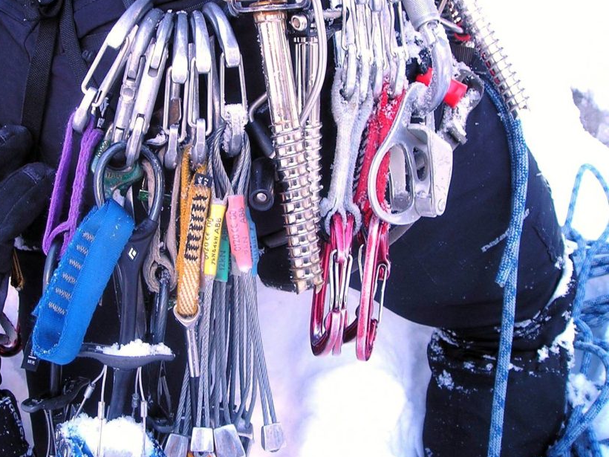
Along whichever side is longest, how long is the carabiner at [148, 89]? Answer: Around 9.7 centimetres
